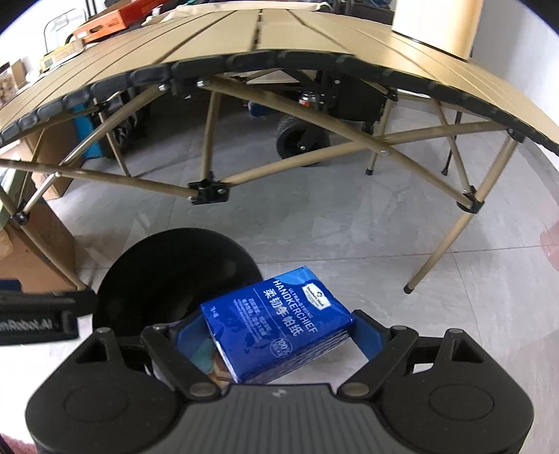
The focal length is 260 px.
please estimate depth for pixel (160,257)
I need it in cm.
About 34.0 cm

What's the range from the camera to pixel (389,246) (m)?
About 0.654 m

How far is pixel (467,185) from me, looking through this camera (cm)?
About 33.5 cm

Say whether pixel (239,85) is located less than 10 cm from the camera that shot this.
No

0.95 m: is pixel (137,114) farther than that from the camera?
No

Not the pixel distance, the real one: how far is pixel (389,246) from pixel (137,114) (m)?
About 0.851 m

